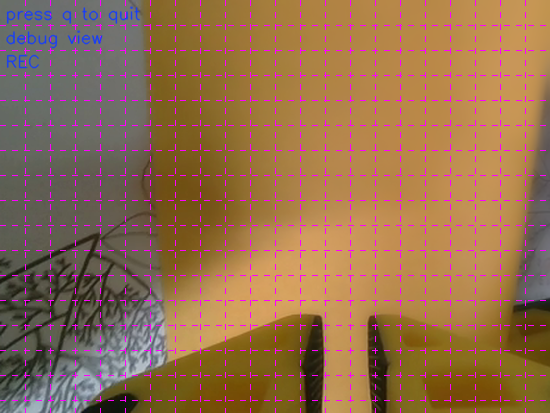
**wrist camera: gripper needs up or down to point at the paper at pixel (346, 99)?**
up

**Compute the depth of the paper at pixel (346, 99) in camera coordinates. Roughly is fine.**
approx. 11 cm

